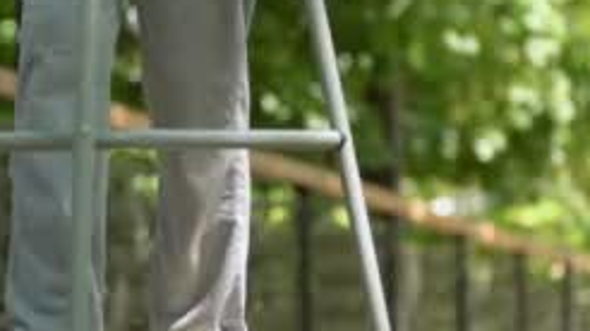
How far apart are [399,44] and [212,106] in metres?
11.2

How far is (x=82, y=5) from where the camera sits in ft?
10.2

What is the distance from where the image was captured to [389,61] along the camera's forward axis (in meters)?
15.2

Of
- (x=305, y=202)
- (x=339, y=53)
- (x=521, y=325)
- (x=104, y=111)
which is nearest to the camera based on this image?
(x=104, y=111)

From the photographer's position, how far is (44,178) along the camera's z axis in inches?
142

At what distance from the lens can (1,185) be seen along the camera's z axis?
8787 millimetres

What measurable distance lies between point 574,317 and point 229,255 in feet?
57.0

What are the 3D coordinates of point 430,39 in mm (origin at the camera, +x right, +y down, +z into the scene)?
(800, -745, 15145)

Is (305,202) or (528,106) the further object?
(528,106)

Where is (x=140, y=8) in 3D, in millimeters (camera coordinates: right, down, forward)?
(-226, -230, 3732)

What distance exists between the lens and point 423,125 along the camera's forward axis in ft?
60.1

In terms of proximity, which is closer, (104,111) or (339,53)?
(104,111)

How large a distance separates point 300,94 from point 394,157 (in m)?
2.09

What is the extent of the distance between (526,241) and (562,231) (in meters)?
19.4

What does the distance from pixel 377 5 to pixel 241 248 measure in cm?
1085

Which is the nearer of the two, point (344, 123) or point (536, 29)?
point (344, 123)

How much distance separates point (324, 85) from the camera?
347 cm

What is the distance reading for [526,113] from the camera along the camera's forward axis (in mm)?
19090

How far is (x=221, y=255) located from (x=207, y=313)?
91mm

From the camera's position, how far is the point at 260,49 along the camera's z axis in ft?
46.5

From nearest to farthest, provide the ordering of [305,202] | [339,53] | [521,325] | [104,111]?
[104,111] → [305,202] → [339,53] → [521,325]

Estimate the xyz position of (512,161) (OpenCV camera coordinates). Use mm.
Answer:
(1683, -29, 19960)

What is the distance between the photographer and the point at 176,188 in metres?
3.86
